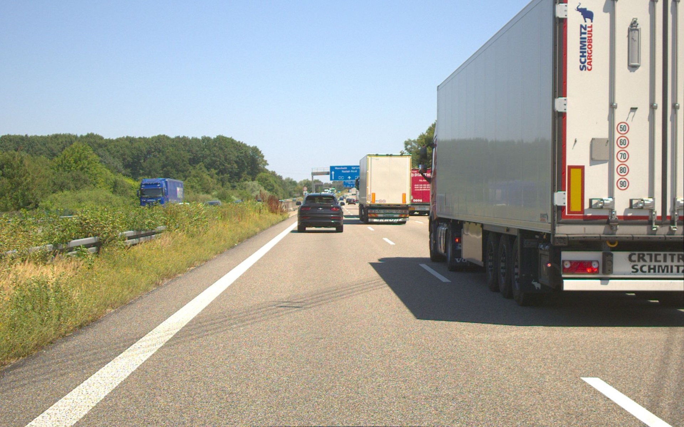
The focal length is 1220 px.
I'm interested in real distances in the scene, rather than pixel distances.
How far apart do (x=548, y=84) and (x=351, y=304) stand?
4566 mm

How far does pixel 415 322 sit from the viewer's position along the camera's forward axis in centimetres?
1520

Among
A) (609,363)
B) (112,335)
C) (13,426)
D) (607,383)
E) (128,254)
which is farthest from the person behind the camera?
(128,254)

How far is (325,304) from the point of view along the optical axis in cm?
1764

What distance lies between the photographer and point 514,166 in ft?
57.9

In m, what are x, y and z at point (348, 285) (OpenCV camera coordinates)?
(0.16, 1.31, 21.08)

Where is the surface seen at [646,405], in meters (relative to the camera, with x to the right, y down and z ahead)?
(2.29, 1.46, 9.10)

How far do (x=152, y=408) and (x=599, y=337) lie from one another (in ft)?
20.4

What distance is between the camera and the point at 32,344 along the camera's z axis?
37.7 ft

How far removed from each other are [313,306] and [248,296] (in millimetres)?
1967

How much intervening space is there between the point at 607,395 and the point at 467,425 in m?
1.78

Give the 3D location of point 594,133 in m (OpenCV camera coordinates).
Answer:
(2.62, -0.77, 12.58)

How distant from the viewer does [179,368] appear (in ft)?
36.2

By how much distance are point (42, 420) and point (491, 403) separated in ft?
10.8

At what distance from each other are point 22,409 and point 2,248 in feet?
20.7

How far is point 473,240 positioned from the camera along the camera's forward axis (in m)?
23.6

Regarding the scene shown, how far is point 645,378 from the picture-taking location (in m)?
10.4

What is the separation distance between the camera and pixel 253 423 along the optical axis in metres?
8.33

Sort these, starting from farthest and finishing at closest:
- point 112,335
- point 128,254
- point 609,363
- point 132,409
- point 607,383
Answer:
point 128,254 > point 112,335 > point 609,363 > point 607,383 > point 132,409

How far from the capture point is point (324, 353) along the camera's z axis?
12122 mm

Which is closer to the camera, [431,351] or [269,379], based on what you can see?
[269,379]

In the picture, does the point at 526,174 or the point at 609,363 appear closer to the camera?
the point at 609,363

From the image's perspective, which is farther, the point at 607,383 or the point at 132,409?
the point at 607,383
